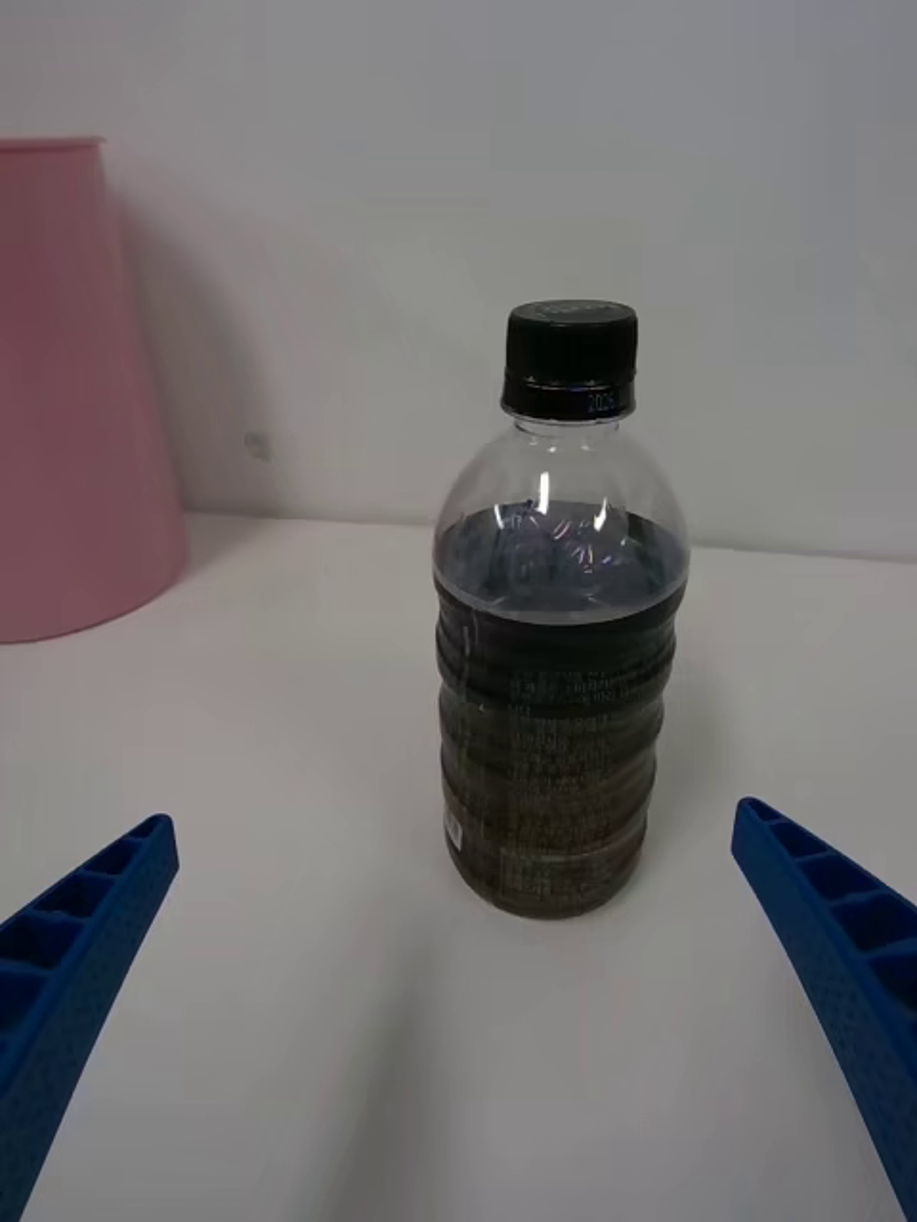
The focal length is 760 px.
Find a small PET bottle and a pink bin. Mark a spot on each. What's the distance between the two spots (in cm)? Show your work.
Small PET bottle: pixel (556, 631), depth ≈ 18.3 cm
Pink bin: pixel (69, 382), depth ≈ 35.2 cm
Gap across the image ≈ 23.5 cm
Depth gap = 35.2 - 18.3 = 16.9 cm
Straight-line distance = sqrt(gap across the image^2 + depth gap^2) = sqrt(23.5^2 + 16.9^2) = 28.9 cm
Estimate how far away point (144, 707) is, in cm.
34.5
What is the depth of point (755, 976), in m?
0.227
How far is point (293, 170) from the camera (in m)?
0.394
